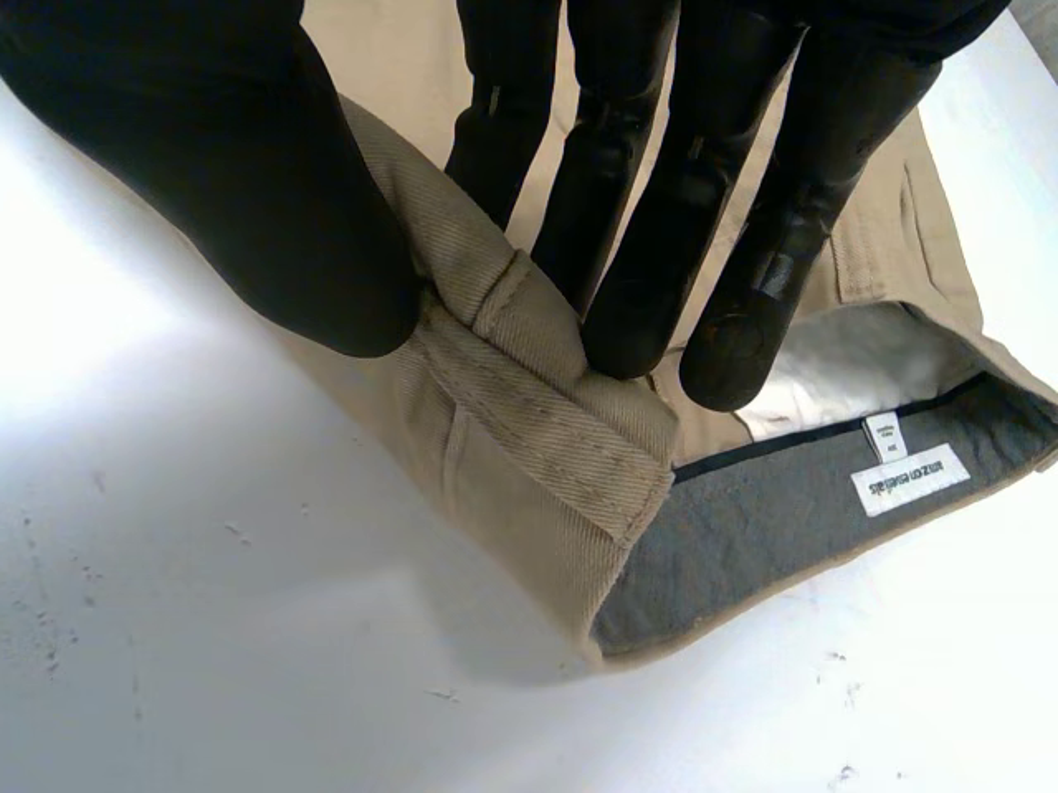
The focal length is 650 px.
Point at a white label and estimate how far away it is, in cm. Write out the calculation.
Location: (911, 483)
Edges: (902, 458), (918, 498)
Span in the image = √((918 − 902)² + (498 − 458)²) = 43 px
Physical span ≈ 1.6 cm
Depth = focal length × physical span ÷ span in the image = 650 × 1.6 ÷ 43 = 24.2 cm
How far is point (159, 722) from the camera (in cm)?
14.0
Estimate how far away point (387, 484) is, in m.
0.178
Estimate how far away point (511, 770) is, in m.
0.162
